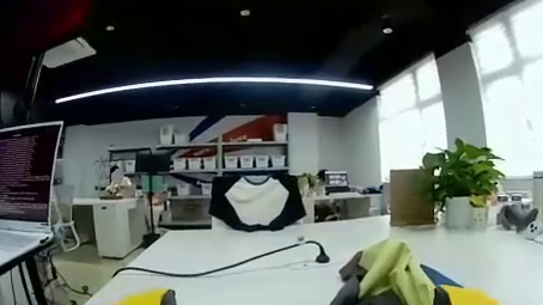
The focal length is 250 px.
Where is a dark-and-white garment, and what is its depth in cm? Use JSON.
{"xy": [249, 203], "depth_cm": 121.8}
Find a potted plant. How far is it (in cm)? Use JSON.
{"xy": [462, 177], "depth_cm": 86.3}
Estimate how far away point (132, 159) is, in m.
4.55
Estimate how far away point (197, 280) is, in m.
0.49
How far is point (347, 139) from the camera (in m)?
5.85
